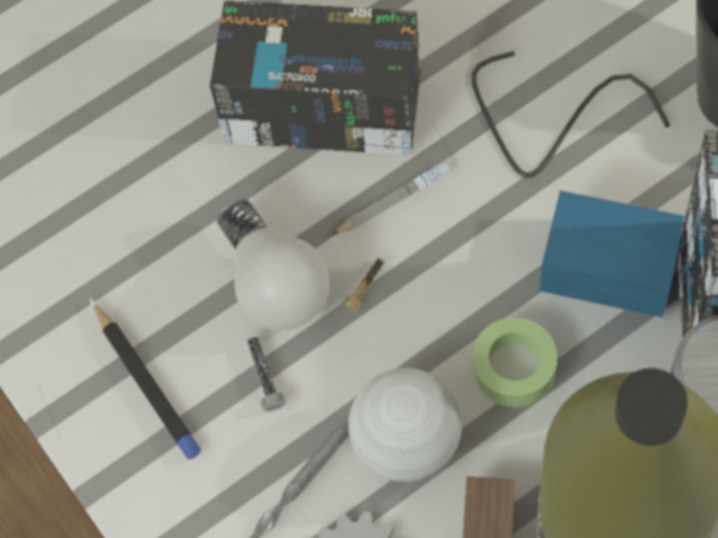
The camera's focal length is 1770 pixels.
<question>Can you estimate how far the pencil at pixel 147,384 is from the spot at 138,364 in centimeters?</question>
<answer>1.5 centimetres</answer>
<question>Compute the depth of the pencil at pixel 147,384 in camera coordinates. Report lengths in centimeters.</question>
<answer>109.6 centimetres</answer>
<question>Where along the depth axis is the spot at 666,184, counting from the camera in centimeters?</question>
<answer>114.2 centimetres</answer>
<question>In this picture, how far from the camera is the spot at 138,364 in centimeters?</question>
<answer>110.2 centimetres</answer>
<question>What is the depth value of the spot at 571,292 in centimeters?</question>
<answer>110.5 centimetres</answer>
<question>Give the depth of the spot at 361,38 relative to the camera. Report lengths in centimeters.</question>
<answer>111.3 centimetres</answer>
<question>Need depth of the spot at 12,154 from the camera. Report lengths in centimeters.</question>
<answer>118.2 centimetres</answer>
